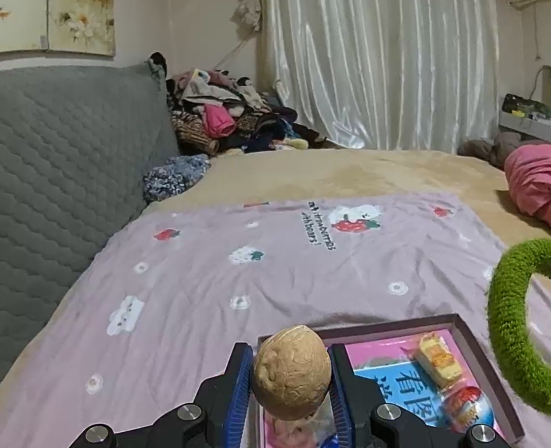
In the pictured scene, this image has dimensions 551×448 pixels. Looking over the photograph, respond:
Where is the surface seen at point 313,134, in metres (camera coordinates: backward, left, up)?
(-2.129, -0.259, 0.630)

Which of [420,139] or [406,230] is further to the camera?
[420,139]

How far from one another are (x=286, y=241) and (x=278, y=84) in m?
1.98

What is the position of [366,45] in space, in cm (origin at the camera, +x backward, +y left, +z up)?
(-217.0, -69.3, 146.9)

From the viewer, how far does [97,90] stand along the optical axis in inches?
36.85

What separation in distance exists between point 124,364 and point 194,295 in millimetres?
183

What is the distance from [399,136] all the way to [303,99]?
34.94 inches

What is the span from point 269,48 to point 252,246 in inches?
84.96

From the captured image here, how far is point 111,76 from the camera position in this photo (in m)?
1.09

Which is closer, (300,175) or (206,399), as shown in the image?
(206,399)

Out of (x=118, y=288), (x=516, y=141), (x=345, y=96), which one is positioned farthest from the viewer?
(x=345, y=96)

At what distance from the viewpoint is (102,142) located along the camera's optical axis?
0.92 meters

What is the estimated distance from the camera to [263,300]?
515 millimetres

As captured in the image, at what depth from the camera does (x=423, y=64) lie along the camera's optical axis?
88.93 inches

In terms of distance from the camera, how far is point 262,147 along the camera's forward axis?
176.3 cm

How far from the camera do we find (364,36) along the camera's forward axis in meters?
2.14

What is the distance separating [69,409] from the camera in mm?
311
